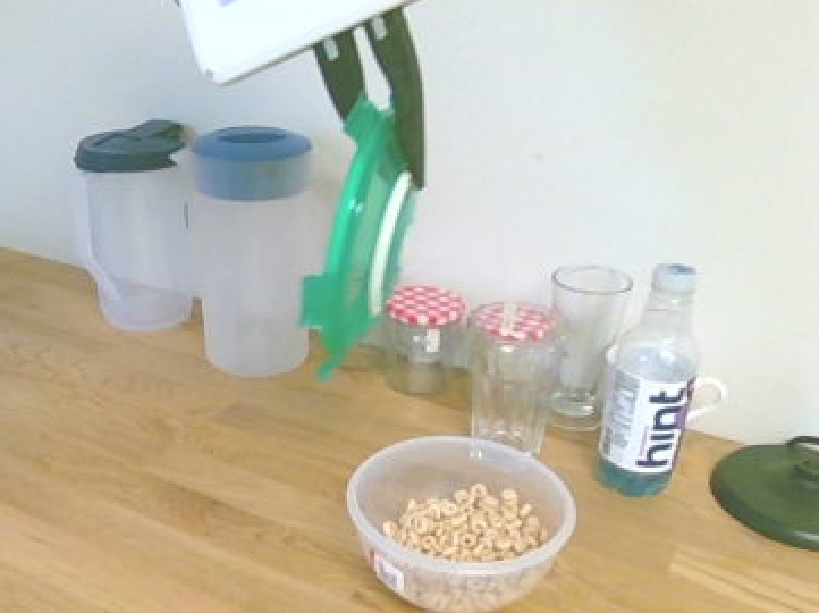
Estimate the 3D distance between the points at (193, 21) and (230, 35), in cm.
2.5
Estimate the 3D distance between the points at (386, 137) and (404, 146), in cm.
1.5
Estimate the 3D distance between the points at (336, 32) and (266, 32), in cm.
4.2
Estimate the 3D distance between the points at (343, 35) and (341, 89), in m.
0.030
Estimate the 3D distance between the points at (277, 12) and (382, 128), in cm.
8.8
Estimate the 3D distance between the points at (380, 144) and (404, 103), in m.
0.028
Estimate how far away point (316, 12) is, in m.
0.501
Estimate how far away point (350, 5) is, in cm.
49.2
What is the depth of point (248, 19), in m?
0.517
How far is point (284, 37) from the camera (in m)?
0.514
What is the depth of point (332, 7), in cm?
49.6
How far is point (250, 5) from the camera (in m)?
0.513
